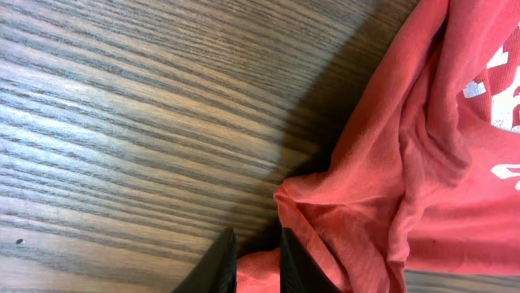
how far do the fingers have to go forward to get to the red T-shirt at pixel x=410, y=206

4.8 centimeters more.

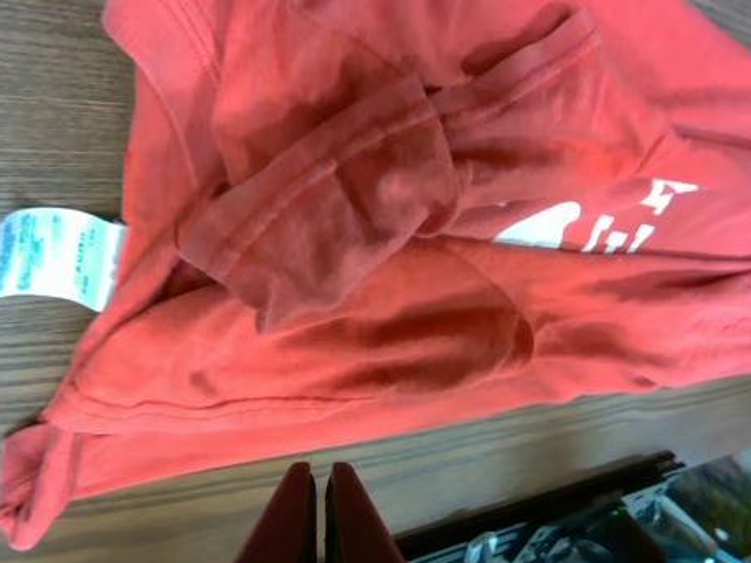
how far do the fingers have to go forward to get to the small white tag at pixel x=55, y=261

9.0 centimeters more.

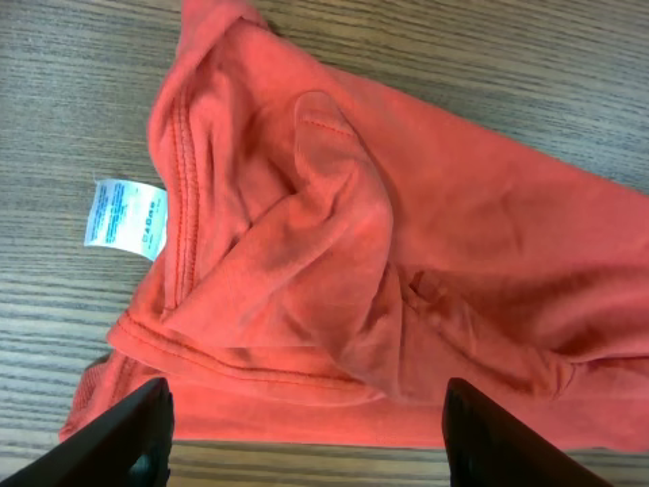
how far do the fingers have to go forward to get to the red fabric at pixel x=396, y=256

12.2 centimeters more.

